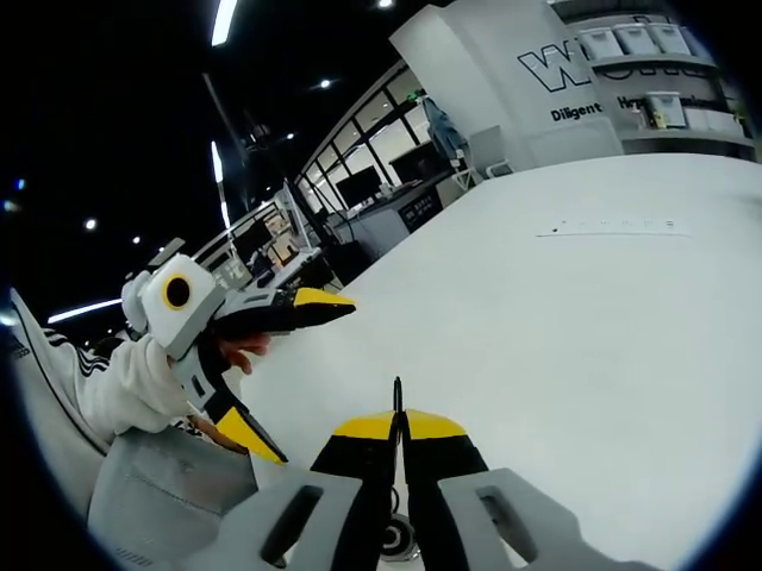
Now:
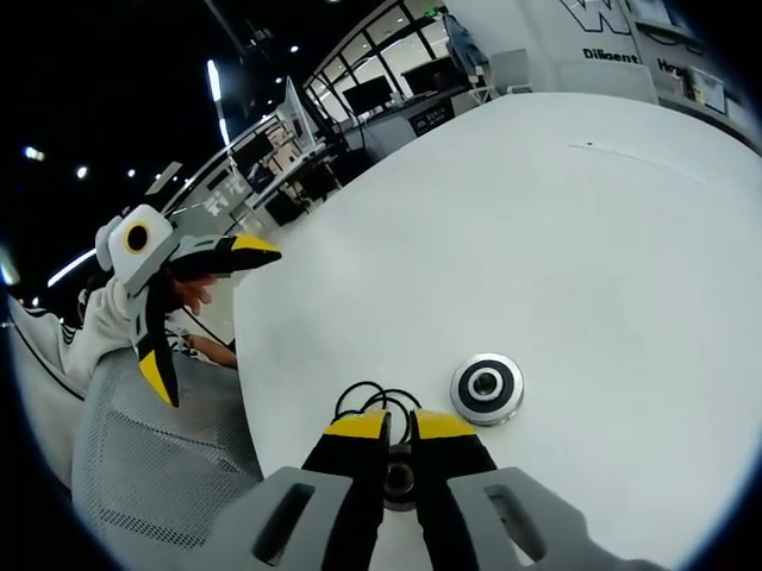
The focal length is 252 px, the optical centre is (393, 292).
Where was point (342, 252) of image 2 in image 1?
[339, 359]
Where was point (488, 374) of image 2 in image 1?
hidden
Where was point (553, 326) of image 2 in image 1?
[511, 418]
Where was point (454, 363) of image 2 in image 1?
hidden
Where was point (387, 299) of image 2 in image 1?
[378, 403]
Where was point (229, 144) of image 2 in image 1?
[229, 227]
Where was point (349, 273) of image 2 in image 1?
[346, 379]
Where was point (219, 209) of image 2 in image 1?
hidden
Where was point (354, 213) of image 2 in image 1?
[348, 320]
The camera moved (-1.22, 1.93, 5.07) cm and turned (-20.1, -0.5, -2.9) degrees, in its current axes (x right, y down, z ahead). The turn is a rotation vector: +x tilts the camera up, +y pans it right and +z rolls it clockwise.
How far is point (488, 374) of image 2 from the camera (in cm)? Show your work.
Match in image 1: hidden, so can't triangulate
Depth by eye: about 12.4 cm
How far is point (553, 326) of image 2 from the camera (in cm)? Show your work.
Match in image 1: (511, 418)
Lens distortion: too large to triangulate
Depth by eye: about 13.9 cm
